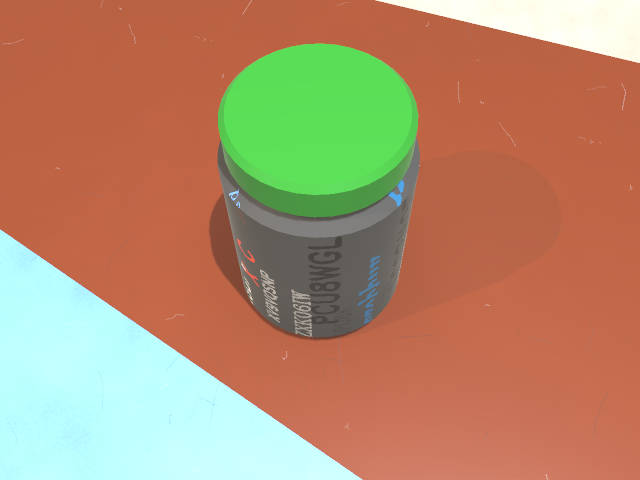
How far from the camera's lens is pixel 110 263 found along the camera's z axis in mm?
286

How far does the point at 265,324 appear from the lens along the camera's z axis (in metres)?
0.270

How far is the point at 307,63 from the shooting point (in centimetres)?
20.9

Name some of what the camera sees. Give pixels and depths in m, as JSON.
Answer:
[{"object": "jar", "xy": [319, 184], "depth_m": 0.185}]

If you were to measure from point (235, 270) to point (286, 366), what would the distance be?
4.8cm

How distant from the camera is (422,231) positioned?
0.293 meters

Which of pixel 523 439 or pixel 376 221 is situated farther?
pixel 523 439

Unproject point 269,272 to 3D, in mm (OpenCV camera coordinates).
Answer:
(-17, 11, 226)

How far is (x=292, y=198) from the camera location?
0.617 ft

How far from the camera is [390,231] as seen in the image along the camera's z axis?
0.701 feet

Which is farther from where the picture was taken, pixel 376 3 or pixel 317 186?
pixel 376 3

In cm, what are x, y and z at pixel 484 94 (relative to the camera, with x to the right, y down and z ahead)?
(8.2, -7.2, 33.5)

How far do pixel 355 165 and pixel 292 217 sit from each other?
25 mm

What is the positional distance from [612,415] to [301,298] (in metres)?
0.124

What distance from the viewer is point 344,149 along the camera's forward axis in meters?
0.191

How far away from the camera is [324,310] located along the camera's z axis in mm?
241

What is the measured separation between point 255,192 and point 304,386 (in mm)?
94

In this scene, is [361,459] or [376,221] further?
[361,459]
